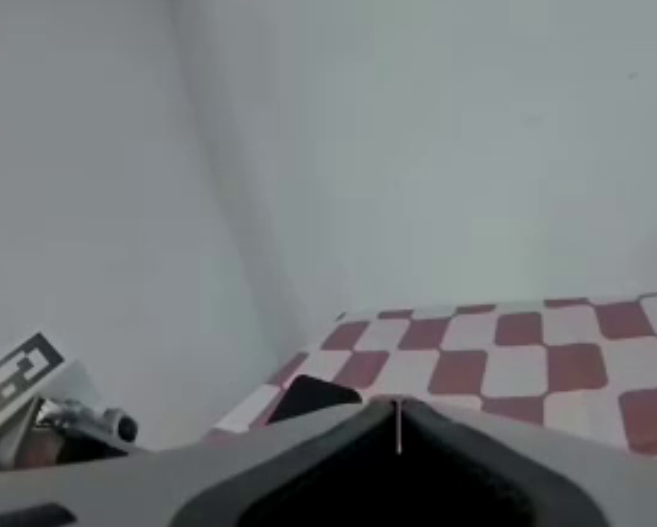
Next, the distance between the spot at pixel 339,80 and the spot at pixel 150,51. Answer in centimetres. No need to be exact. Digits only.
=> 93
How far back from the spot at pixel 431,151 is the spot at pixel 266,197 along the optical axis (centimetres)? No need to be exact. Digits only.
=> 47
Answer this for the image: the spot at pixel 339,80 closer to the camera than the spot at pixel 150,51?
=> Yes
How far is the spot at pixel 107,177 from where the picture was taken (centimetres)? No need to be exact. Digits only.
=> 128
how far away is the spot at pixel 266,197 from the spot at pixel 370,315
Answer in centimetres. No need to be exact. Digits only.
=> 101
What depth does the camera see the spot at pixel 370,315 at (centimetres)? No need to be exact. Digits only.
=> 65
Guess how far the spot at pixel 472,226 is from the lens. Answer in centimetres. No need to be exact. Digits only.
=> 108
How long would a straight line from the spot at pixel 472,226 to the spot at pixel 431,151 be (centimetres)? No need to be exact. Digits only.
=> 27
